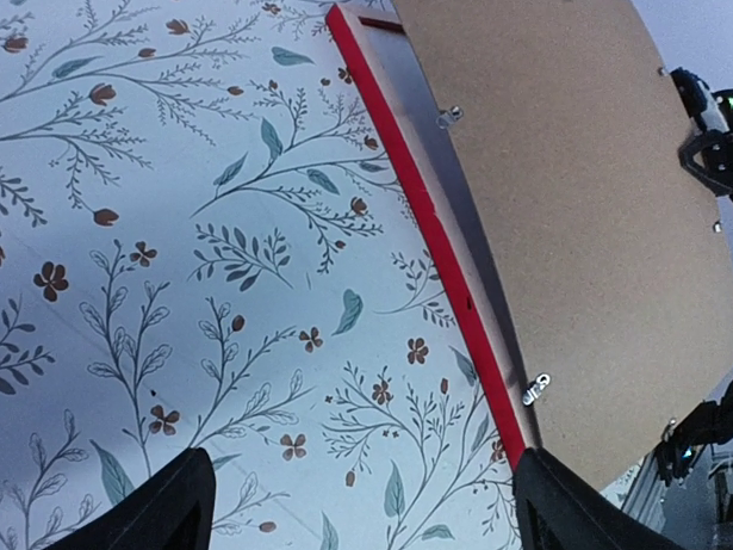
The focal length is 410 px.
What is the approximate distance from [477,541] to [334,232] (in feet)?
0.713

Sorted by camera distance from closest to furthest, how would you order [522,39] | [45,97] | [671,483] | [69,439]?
[69,439] → [45,97] → [522,39] → [671,483]

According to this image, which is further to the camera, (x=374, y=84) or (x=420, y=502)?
(x=374, y=84)

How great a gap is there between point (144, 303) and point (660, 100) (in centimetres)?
43.6

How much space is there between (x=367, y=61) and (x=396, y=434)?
249 millimetres

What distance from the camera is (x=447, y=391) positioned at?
240mm

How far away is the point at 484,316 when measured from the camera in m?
0.251

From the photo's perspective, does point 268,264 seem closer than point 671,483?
Yes

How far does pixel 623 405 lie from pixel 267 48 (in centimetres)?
36.0

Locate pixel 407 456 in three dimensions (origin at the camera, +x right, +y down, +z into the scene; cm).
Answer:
(2.3, 10.1, 21.2)

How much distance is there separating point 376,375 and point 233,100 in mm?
178

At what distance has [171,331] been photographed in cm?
16.6

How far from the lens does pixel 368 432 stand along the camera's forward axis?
204 millimetres

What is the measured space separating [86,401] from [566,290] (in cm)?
27.1

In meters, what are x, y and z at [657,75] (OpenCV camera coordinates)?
(0.286, -0.194, 0.294)

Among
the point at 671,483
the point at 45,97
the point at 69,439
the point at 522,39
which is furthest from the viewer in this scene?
the point at 671,483

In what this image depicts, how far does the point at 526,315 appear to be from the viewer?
23.4 centimetres

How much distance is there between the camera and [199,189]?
0.629ft

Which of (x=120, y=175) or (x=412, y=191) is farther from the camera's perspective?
(x=412, y=191)

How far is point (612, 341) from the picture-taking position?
0.249 m

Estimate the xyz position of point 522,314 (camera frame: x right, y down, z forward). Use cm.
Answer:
(9.5, 2.4, 23.3)

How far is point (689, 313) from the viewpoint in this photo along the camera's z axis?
10.78 inches

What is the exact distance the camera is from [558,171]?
0.811ft
